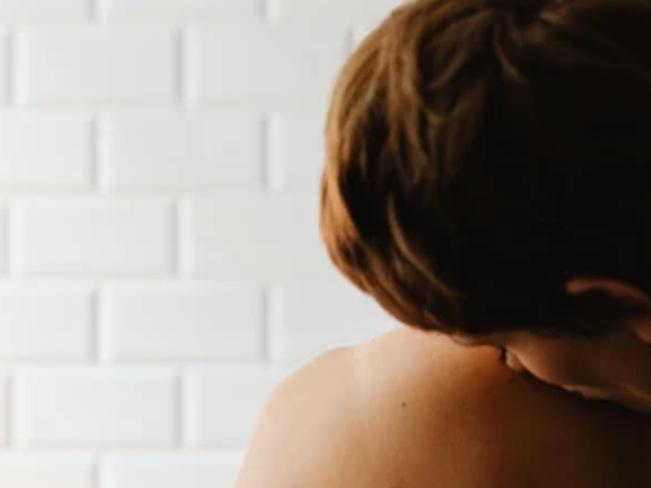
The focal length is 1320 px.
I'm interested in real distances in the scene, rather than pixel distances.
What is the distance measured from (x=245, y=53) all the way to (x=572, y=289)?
1093 mm

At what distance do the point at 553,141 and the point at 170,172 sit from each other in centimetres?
113

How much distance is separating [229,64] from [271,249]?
0.77 ft

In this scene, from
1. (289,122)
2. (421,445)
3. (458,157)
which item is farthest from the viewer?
(289,122)

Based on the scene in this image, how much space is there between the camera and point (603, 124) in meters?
0.57

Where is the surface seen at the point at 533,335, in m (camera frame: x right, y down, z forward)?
(0.10, 0.04, 0.65)

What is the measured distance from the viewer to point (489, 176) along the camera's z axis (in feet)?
1.87

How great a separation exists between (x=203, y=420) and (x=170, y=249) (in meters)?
0.22

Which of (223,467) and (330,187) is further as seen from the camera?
(223,467)

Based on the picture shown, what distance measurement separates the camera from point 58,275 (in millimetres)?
1667

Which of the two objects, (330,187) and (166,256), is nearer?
(330,187)

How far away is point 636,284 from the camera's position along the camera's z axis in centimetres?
62

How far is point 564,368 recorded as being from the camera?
2.29 feet

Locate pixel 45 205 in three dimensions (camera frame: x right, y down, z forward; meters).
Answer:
(-0.35, -0.05, 1.66)

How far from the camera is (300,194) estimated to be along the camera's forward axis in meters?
1.67

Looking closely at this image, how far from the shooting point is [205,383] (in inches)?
65.7

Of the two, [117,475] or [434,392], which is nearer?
[434,392]

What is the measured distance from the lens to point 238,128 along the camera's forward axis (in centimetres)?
166

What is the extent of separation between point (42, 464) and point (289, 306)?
372 mm

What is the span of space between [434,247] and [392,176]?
37 millimetres

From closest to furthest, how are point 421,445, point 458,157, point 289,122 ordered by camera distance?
point 458,157 < point 421,445 < point 289,122

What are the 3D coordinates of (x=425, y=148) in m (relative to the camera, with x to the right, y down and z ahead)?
(0.04, -0.04, 0.56)

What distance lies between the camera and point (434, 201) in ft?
1.88
